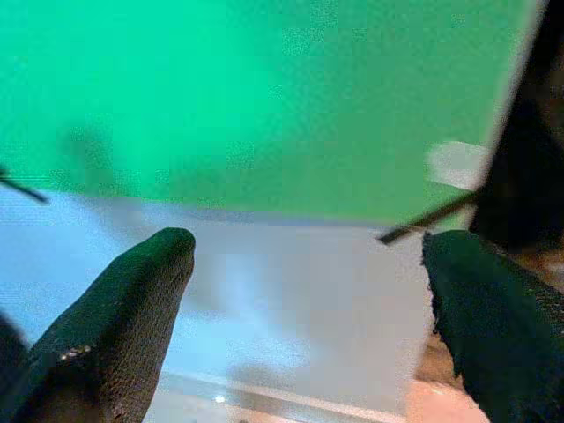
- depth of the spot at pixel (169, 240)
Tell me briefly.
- About 9 cm from the camera.
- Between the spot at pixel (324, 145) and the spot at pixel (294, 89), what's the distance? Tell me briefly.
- About 6 cm, straight-line.
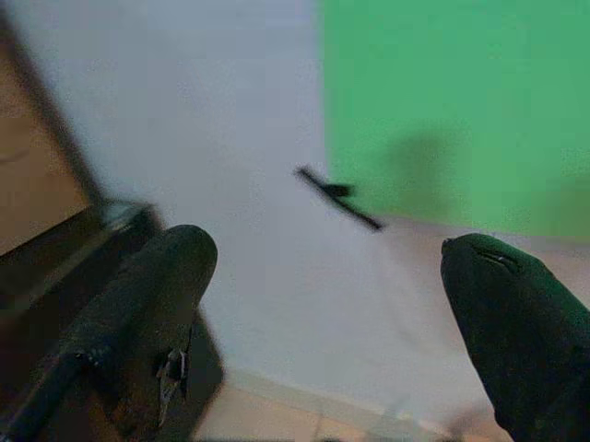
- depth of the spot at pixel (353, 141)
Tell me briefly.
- About 39 cm from the camera.
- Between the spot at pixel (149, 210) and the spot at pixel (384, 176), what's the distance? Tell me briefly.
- About 41 cm, straight-line.
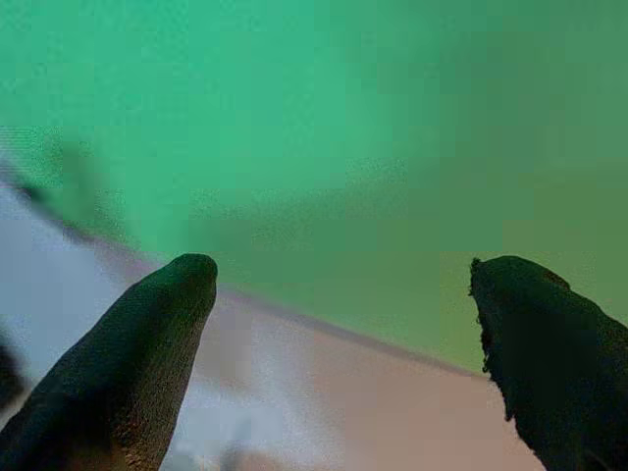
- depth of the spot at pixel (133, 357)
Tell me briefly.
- About 6 cm from the camera.
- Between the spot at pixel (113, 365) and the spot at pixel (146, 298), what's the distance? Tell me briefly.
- About 2 cm, straight-line.
